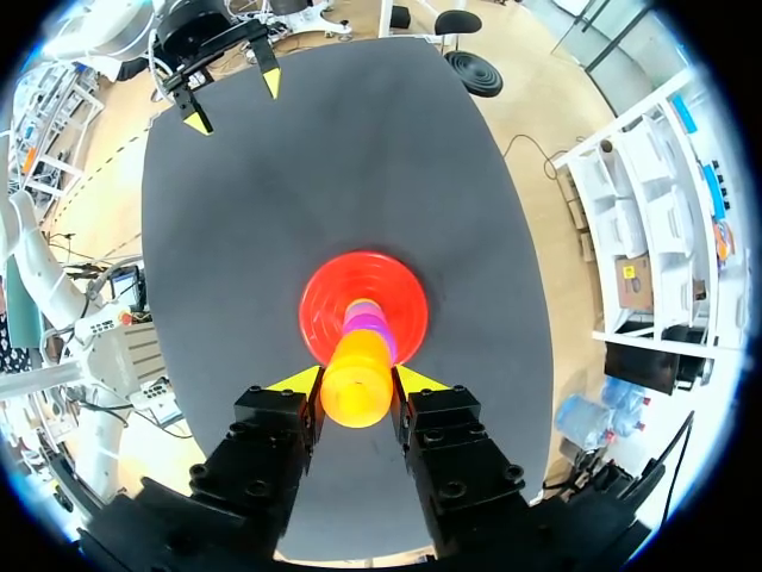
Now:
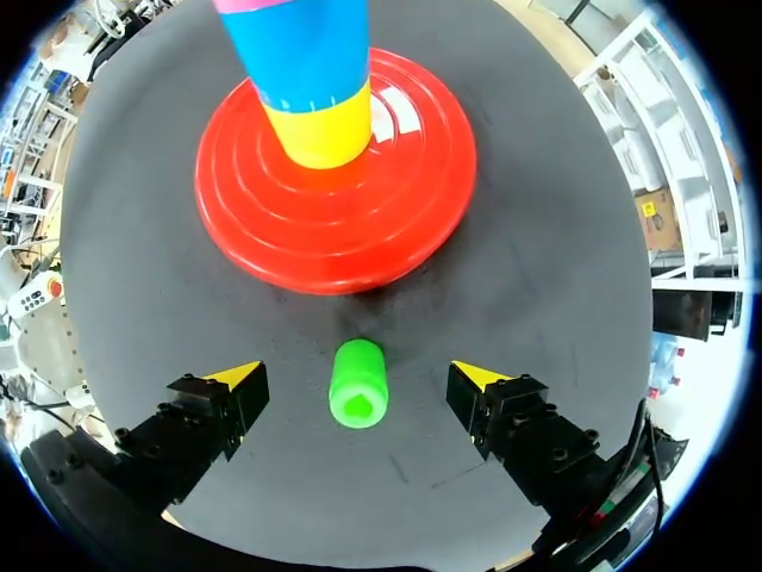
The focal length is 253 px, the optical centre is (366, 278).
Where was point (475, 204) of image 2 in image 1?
[426, 349]
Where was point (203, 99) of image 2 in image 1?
[292, 257]
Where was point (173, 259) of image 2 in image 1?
[284, 353]
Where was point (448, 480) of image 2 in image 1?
[401, 458]
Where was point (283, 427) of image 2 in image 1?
[333, 427]
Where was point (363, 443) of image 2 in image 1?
[366, 435]
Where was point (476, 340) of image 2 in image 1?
hidden
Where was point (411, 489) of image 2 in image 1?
[384, 460]
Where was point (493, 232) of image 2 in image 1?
[431, 360]
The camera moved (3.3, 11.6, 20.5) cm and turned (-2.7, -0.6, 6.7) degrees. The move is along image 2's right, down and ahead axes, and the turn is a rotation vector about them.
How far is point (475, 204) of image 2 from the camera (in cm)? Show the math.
In image 1: (426, 349)
Lens distortion: too large to triangulate
Depth by eye ≈ 13.5 cm
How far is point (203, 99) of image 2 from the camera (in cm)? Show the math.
In image 1: (292, 257)
Lens distortion: too large to triangulate
Depth by eye ≈ 13.5 cm
